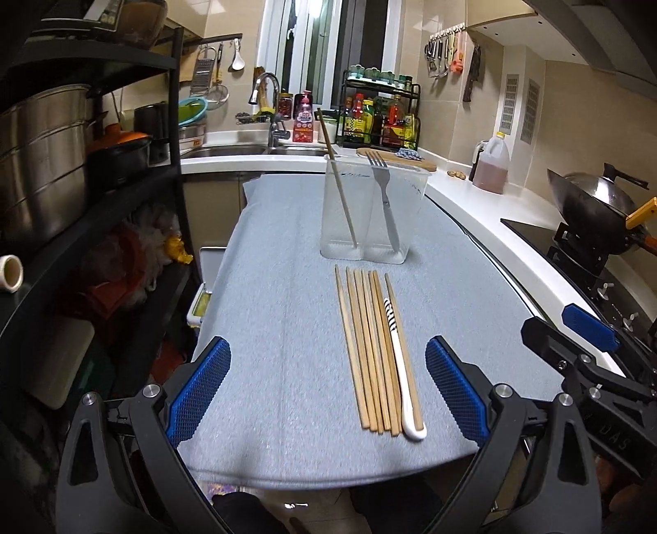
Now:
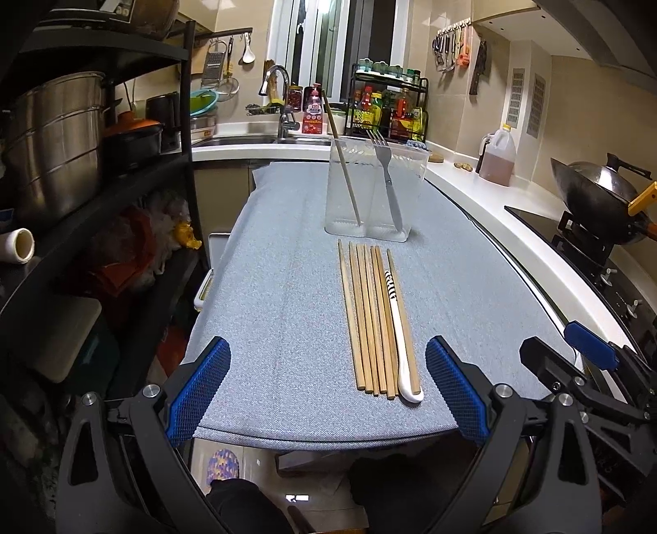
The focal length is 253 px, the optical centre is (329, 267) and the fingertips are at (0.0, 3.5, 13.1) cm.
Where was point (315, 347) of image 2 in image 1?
[318, 387]
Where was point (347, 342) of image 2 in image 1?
[350, 380]
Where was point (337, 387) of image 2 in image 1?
[342, 428]
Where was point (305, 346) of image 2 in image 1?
[307, 387]
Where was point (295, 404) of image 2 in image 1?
[301, 448]
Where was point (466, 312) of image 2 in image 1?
[465, 339]
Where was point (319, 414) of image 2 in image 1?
[326, 456]
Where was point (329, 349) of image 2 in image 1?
[332, 388]
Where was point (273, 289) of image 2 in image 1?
[271, 324]
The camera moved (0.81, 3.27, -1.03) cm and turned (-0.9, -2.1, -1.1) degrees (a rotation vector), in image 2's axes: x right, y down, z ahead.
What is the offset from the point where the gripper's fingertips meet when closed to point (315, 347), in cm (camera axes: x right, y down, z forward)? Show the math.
In image 1: (318, 387)
Lens distortion: too large to triangulate
Estimated depth: about 22.7 cm
Right of the camera: about -1.3 cm
Down from the camera: about 7.4 cm
Offset = (right, down, depth) - fingertips = (-1.3, 7.4, 22.7) - (0.0, 3.5, 13.1) = (-1.3, 3.9, 9.6) cm
Is that point where the fingertips would close? no
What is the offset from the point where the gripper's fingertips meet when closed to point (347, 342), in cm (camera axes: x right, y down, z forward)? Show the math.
In image 1: (350, 380)
Lens distortion: too large to triangulate
Estimated depth: about 23.6 cm
Right of the camera: about 1.7 cm
Down from the camera: about 7.2 cm
Offset = (right, down, depth) - fingertips = (1.7, 7.2, 23.6) - (0.0, 3.5, 13.1) = (1.7, 3.7, 10.5) cm
Is that point where the fingertips would close? no
